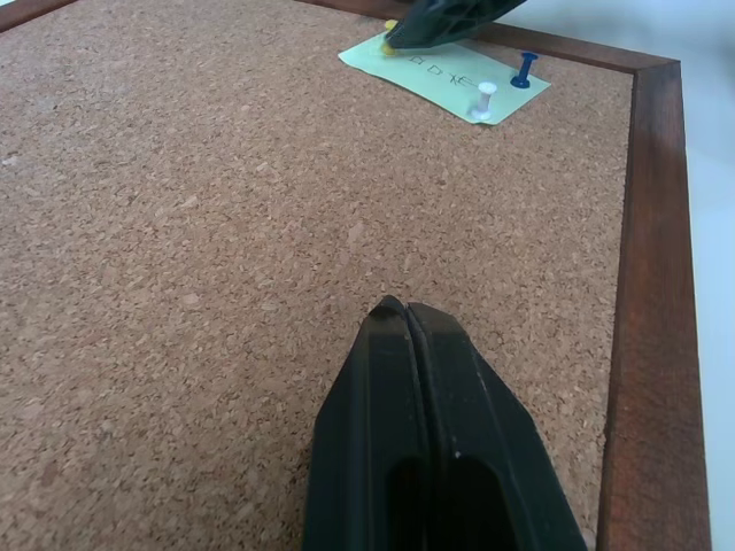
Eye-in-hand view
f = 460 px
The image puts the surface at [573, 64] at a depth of 20.0 cm.
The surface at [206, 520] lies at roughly 7.9 cm from the camera.
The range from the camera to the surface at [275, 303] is 10.9 cm.
